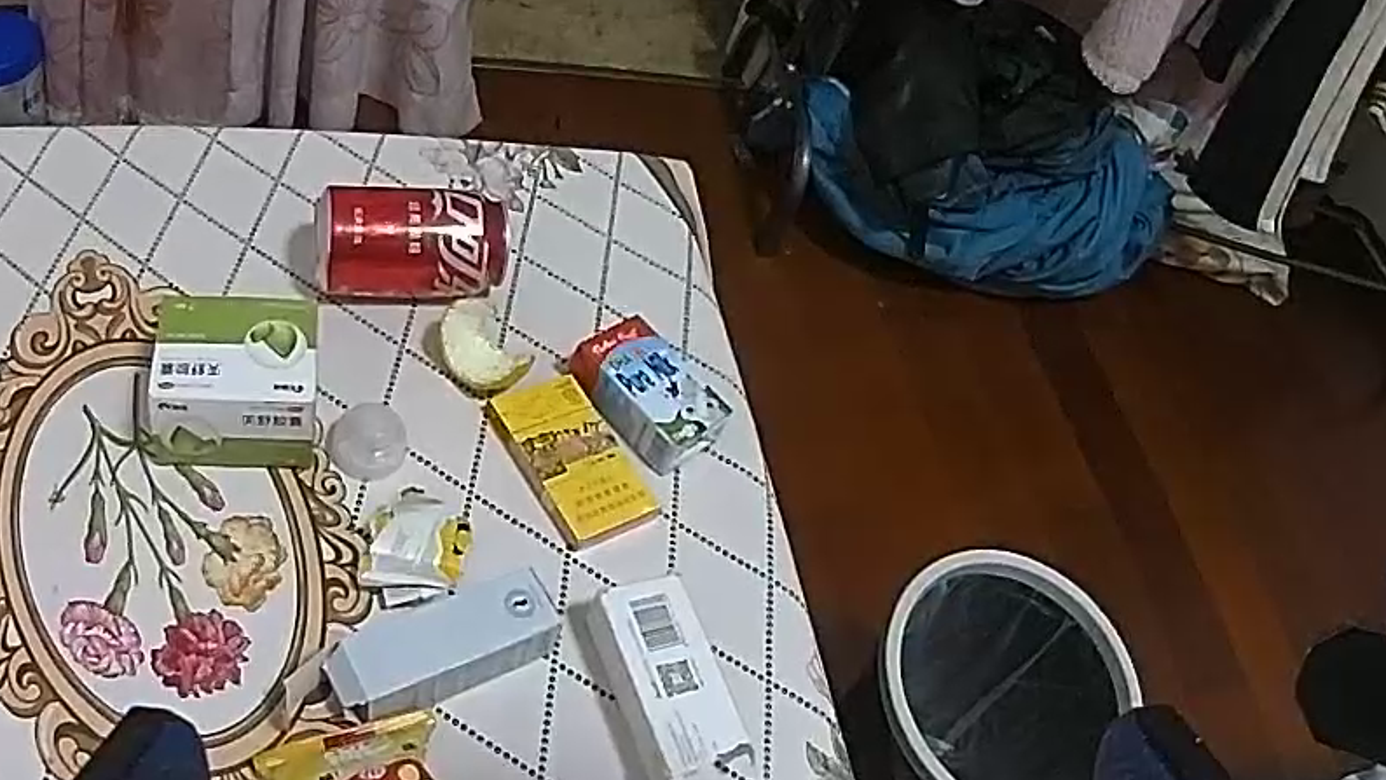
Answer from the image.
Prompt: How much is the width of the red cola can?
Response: about 6.4 centimeters

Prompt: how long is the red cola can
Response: about 11.0 centimeters

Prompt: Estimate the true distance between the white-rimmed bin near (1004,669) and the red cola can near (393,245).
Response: about 65.9 centimeters

